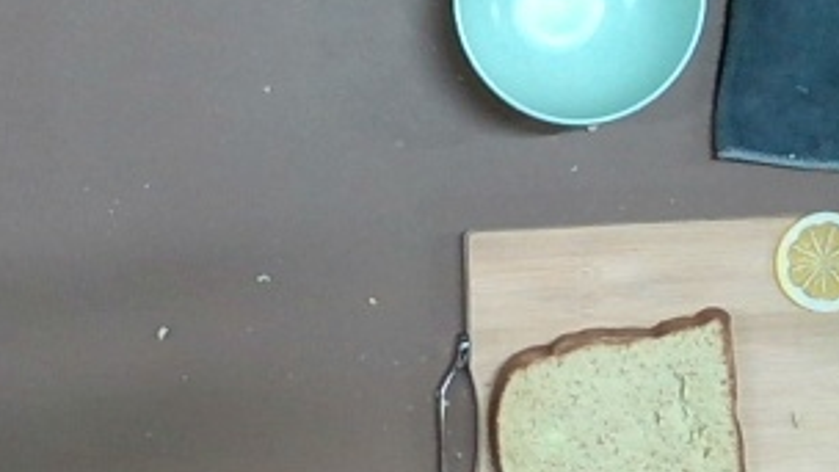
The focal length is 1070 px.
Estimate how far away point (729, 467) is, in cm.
62.3
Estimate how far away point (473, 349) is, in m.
0.613
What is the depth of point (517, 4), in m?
0.593
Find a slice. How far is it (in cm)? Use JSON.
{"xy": [614, 418], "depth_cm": 62.0}
